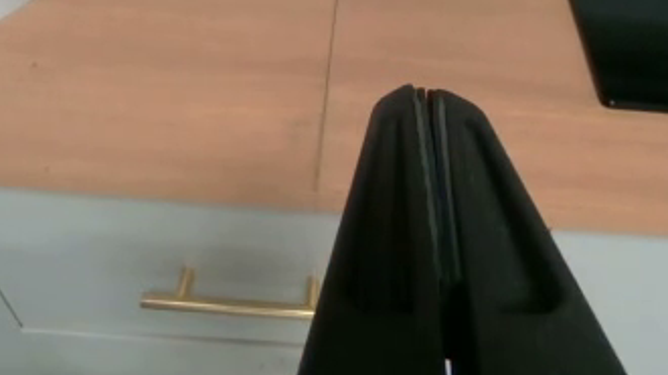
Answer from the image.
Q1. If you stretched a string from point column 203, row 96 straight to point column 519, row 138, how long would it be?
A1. approx 7.6 in

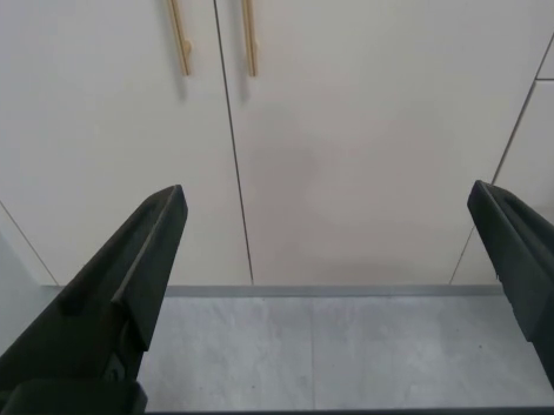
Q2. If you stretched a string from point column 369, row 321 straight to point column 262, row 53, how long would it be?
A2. approx 22.5 in

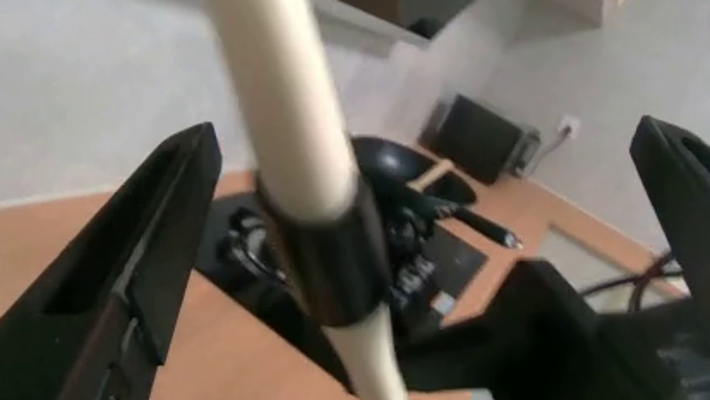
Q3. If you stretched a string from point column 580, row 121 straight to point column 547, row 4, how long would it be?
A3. approx 18.6 in

